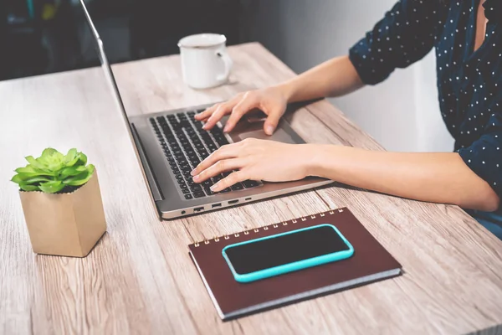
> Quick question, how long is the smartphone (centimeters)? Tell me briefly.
14.1 cm or so.
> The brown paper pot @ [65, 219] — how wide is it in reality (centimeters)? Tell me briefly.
Something like 7.2 cm.
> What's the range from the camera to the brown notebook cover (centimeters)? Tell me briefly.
Close to 96.5 cm.
